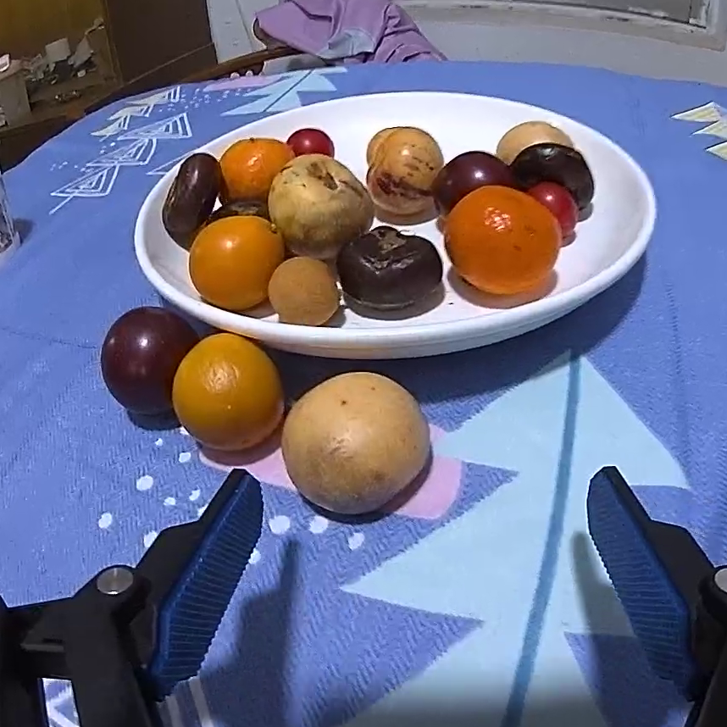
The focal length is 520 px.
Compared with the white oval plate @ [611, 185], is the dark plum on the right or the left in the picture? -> left
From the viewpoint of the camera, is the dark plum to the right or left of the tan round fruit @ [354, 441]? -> left
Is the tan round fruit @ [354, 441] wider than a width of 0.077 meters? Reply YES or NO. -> NO
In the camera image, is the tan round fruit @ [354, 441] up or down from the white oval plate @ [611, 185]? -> down
